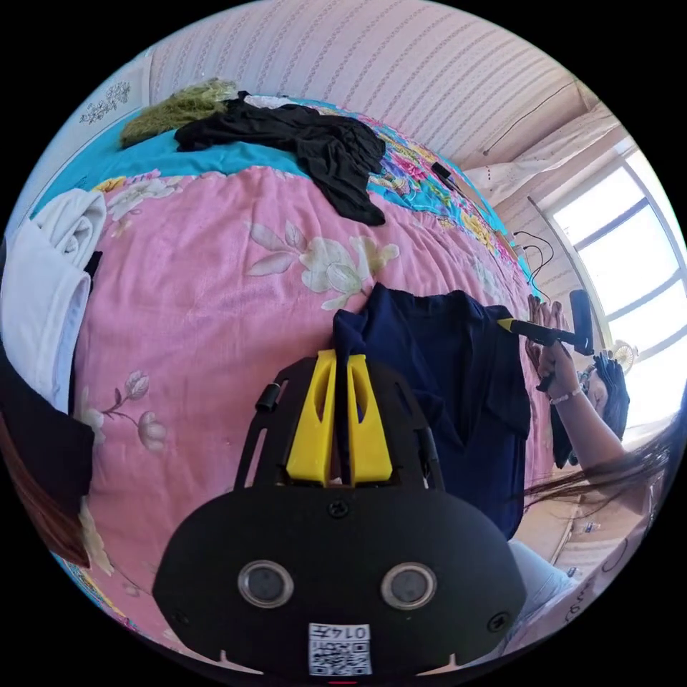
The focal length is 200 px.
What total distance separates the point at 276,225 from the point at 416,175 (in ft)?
2.16

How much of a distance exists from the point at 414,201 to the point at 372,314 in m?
0.44

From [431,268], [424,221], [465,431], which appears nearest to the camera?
[465,431]

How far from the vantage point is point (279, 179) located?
24.5 centimetres

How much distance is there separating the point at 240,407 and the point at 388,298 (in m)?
0.21

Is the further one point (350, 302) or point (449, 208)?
point (449, 208)

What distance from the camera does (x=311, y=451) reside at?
0.07 meters

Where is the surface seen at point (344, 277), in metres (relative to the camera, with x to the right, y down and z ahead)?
(-0.002, -0.092, 0.244)

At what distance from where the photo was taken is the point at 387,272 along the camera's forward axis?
0.909 feet

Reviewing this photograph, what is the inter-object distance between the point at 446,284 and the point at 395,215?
17.7 cm

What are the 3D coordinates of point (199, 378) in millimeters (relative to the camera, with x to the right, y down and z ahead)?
(-129, 24, 149)

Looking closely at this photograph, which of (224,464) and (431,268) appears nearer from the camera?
(224,464)

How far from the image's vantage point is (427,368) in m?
0.26

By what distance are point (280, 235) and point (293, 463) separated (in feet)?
0.81

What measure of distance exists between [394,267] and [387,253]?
0.03 m

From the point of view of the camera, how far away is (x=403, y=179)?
47.2cm

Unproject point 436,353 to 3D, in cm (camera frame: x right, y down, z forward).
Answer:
(13.0, 0.4, 27.1)

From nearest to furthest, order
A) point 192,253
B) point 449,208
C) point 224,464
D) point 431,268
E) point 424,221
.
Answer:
point 224,464
point 192,253
point 431,268
point 424,221
point 449,208

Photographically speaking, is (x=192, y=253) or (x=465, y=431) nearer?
(x=192, y=253)

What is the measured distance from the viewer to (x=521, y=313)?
1.657 feet

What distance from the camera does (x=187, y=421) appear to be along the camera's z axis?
135mm

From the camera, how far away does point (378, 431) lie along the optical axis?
0.07 meters

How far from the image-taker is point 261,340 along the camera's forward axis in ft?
0.59
